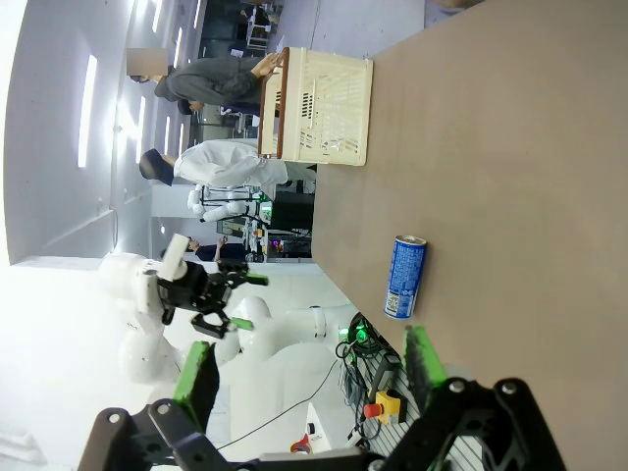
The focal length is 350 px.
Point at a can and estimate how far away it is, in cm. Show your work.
Location: (404, 277)
Edge pixels: (389, 274), (420, 280)
Apparent size = √((420 - 389)² + (280 - 274)²) = 32 px
Real size ≈ 5.2 cm
Distance from the camera = focal length × real size / apparent size = 350 × 5.2 / 32 = 56.9 cm
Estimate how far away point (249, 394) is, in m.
2.126
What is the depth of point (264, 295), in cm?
205.1
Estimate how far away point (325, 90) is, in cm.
72.1
